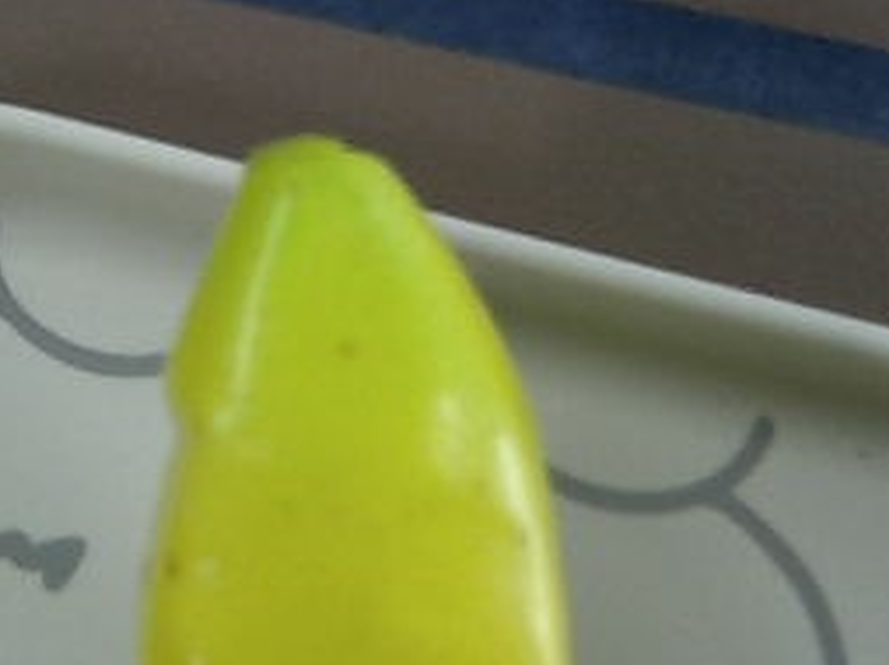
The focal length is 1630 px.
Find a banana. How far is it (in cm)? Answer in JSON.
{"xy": [358, 659], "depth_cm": 12.1}
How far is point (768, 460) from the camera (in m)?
0.167
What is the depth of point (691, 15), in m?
0.175
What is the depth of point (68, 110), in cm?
17.8
